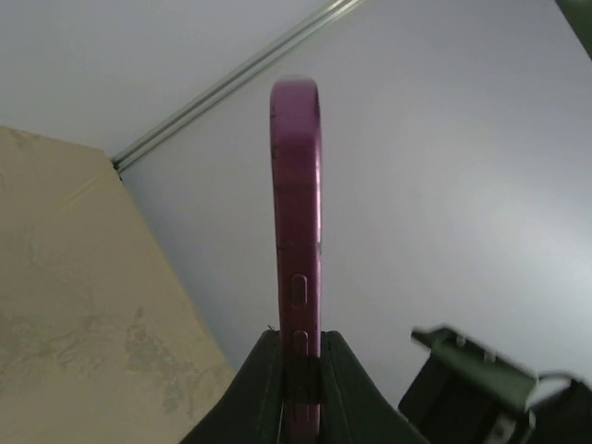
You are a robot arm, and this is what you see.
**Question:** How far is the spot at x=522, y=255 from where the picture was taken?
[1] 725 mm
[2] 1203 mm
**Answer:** 1

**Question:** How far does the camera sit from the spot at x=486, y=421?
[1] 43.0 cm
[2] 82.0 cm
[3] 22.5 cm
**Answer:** 3

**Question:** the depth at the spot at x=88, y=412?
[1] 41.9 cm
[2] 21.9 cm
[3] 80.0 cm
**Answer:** 1

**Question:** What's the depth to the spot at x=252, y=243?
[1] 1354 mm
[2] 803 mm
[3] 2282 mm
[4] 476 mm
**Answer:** 2

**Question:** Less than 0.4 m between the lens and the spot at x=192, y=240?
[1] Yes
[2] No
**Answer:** 2

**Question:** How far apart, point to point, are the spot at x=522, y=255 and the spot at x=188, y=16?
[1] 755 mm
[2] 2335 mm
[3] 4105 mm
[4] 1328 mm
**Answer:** 1

